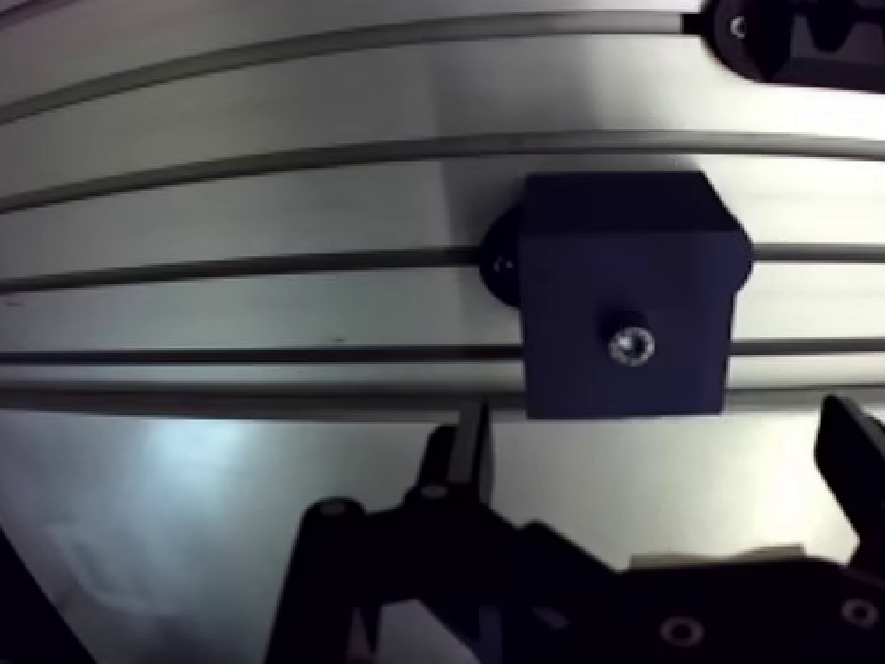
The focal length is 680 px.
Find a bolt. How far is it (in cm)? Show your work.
Location: (629, 341)
Endpoints: (608, 347), (654, 347)
Apparent span = 654 - 608 = 46 px
Physical span ≈ 1.6 cm
Distance from the camera = focal length · physical span / apparent span = 680 · 1.6 / 46 = 23.7 cm
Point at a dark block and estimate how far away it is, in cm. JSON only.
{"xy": [580, 248], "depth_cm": 21.9}
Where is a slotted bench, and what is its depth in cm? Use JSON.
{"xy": [235, 193], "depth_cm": 28.3}
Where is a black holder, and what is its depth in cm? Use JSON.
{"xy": [825, 36], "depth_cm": 21.3}
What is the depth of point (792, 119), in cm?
25.9
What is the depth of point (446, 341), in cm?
31.9
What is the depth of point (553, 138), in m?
0.273
